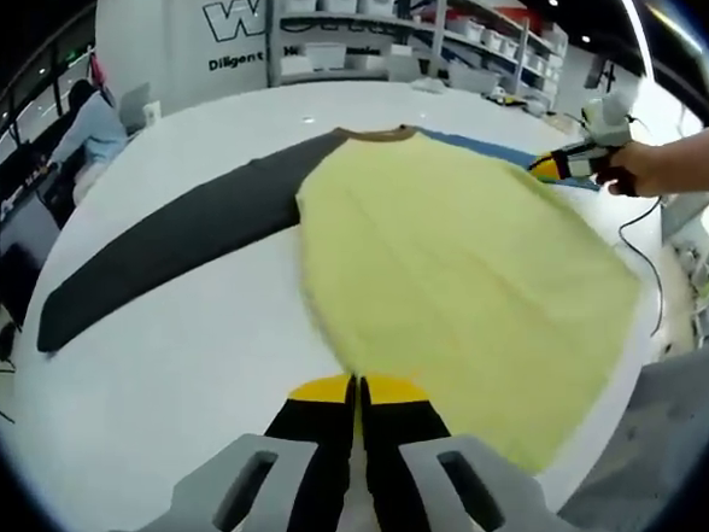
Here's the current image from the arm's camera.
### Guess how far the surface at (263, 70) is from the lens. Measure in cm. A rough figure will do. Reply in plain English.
In camera coordinates, the surface at (263, 70) has a depth of 183cm.

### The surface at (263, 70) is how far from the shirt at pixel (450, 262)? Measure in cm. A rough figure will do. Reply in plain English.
A string stretched from the shirt at pixel (450, 262) to the surface at (263, 70) would measure 268cm.

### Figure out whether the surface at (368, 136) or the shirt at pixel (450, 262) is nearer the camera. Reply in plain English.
Between the surface at (368, 136) and the shirt at pixel (450, 262), the nearer to the camera turns out to be the shirt at pixel (450, 262).

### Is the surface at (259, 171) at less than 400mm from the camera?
yes

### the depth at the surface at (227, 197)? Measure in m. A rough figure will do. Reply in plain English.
Relative to the camera, the surface at (227, 197) sits at a depth of 0.23m.

